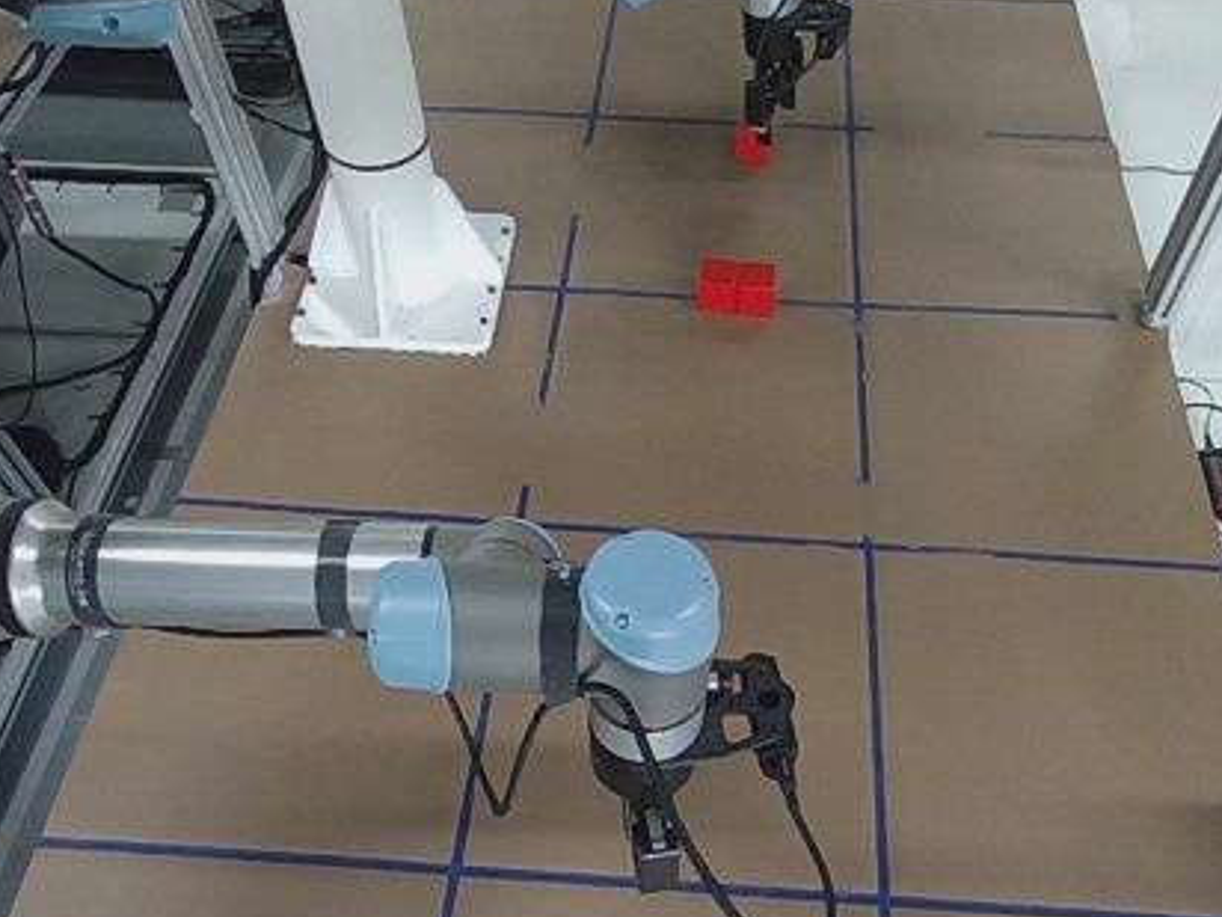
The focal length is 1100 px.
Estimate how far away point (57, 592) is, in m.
0.718
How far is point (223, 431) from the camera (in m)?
1.334
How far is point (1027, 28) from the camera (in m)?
1.871
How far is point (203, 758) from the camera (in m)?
1.088
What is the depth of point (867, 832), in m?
1.046
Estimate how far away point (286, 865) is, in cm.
103.0
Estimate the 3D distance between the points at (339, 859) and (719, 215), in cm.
102.8
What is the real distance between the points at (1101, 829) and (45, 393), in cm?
225.5
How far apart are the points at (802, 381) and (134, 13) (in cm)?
88.8
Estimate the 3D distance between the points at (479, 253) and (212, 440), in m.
0.415
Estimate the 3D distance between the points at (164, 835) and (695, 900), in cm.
50.9
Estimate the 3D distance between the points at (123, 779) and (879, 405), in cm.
94.4
